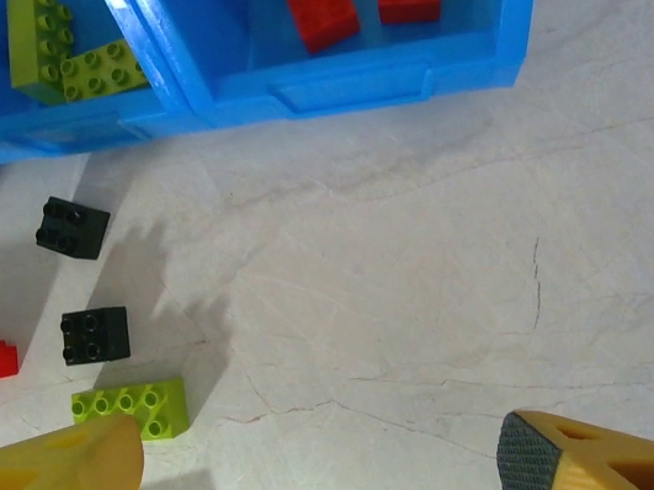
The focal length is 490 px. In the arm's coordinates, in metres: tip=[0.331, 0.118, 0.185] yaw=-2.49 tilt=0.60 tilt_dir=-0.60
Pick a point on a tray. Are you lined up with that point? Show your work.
Tray: at (344, 84)
Spot straight below the gripper: (387, 356)
Gap right in the image ~ -0.012 m
Gap up in the image ~ 0.129 m
Image right, in the arm's axes = (cos(yaw), sin(yaw)) = (cos(-2.49), sin(-2.49)) = (-0.795, -0.606)
Image up, in the arm's axes = (-sin(yaw), cos(yaw)) = (0.606, -0.795)
Move = gap right * image right + gap up * image up = -0.012 * (-0.795, -0.606) + 0.129 * (0.606, -0.795) = (0.088, -0.095) m
Goal = tip + move = (0.331, 0.118) + (0.088, -0.095) = (0.419, 0.023) m
Distance to move = sqrt(0.088**2 + (-0.095)**2) = 0.129 m
Lined up (within 0.02 m)? 0.129 >= 0.02, so no
